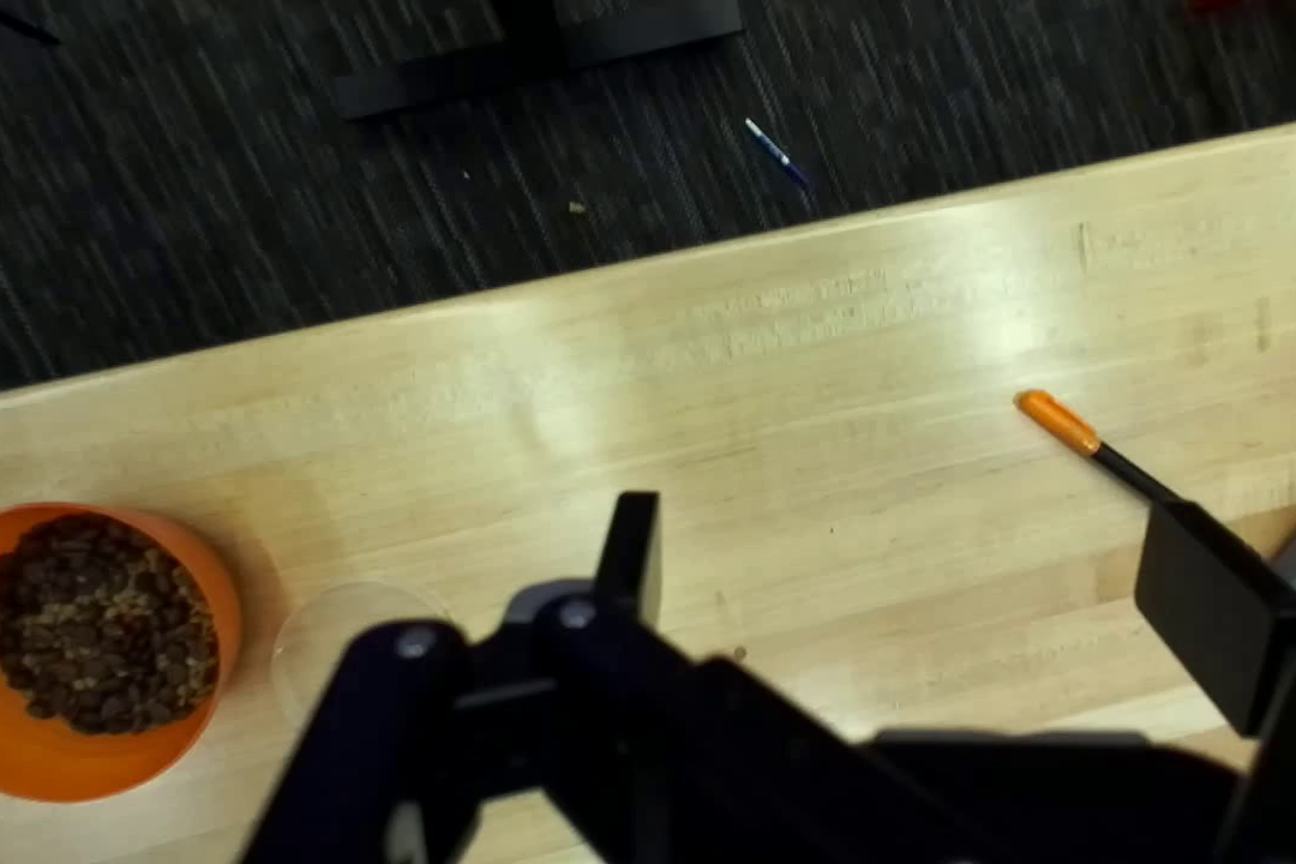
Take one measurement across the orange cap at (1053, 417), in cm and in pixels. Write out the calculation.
Actual span ~ 4.5 cm
Edge pixels: (1021, 392), (1098, 451)
Apparent span = sqrt((1098 - 1021)**2 + (451 - 392)**2) = 97 px
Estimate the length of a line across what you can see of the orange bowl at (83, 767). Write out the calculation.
Actual span ~ 11.7 cm
Edge pixels: (109, 510), (109, 796)
Apparent span = 796 - 510 = 286 px
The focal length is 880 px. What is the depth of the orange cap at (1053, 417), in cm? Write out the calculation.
Distance = focal length * actual span / apparent span = 880 * 4.5 / 97 = 40.8 cm
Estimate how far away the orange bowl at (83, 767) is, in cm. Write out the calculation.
Distance = focal length * actual span / apparent span = 880 * 11.7 / 286 = 36.0 cm
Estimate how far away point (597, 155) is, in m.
1.323
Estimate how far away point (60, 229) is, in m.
1.265
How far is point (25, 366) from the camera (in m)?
1.280
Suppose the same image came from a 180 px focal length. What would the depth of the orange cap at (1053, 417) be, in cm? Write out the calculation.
Distance = focal length * actual span / apparent span = 180 * 4.5 / 97 = 8.4 cm
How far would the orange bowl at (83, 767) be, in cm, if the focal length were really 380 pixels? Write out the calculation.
Distance = focal length * actual span / apparent span = 380 * 11.7 / 286 = 15.5 cm
